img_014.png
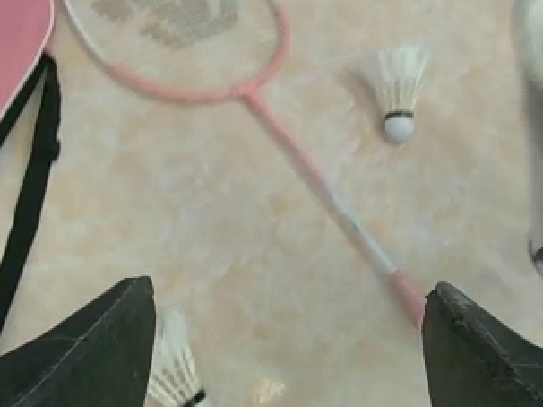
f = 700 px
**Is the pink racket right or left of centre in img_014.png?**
left

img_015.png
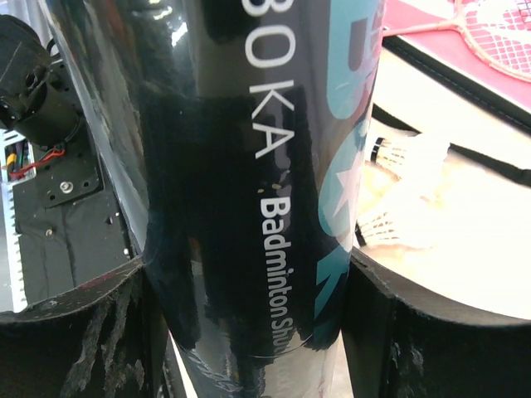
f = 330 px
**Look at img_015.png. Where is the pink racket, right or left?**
right

